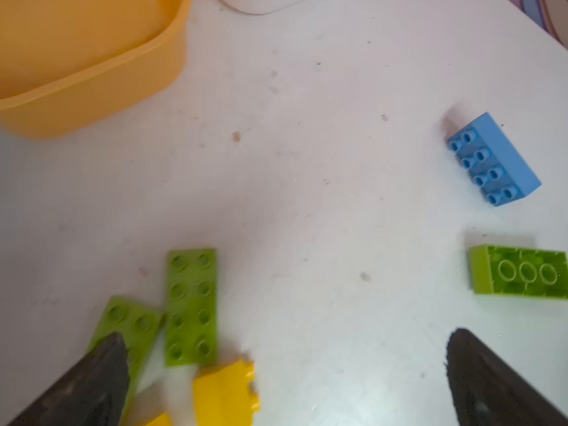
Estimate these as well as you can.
**Question:** If this photo were rotated 180 degrees, which side of the blue lego at (x=485, y=153) would the small yellow lego at (x=226, y=400) be on: right or left?
**Answer:** Right.

**Question:** Compared with the spot now at the image centre, does the blue lego at (x=485, y=153) slip out of the picture earlier or later when the camera turns right?
**Answer:** Later.

